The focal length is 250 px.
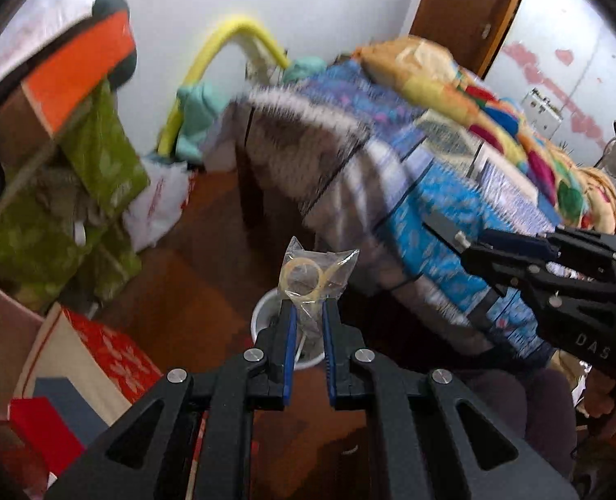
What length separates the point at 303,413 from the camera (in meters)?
0.590

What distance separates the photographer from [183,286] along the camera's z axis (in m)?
0.710

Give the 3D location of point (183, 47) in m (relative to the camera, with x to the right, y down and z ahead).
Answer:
(-0.477, -0.763, 0.622)

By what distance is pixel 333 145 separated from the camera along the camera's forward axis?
0.376 m

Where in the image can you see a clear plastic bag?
(314,271)

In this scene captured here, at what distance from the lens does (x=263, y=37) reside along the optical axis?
825 mm

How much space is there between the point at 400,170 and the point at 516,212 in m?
0.305

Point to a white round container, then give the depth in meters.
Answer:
(264, 319), 0.572 meters

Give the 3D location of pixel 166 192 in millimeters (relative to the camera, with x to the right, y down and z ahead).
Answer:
(-459, -184, 708)

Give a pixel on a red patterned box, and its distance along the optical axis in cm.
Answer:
(114, 355), 37.8 cm

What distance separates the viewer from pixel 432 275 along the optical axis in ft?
1.308

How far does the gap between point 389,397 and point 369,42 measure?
8.337 feet

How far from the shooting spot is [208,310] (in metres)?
0.690

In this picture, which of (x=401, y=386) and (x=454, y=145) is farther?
(x=454, y=145)

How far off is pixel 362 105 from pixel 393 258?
30.9 cm

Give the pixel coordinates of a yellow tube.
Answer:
(228, 34)

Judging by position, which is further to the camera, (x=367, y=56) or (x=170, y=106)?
(x=170, y=106)

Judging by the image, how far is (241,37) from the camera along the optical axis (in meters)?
0.785

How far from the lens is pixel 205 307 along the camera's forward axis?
2.270 feet

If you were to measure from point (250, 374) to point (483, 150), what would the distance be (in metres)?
0.707

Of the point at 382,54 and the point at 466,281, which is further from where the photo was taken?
the point at 382,54
